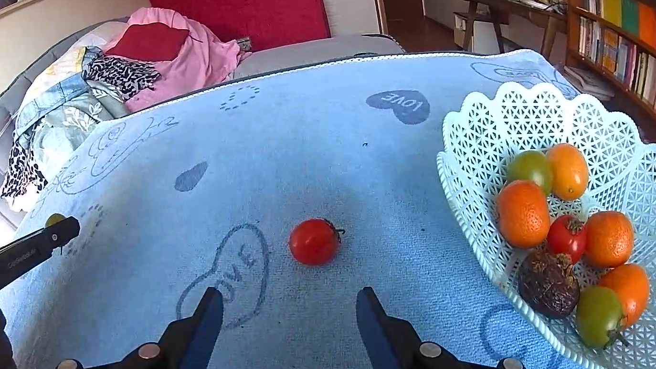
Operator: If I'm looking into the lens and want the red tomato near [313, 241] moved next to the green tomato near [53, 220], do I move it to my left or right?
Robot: right
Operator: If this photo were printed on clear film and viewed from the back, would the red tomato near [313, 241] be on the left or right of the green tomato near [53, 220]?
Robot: left
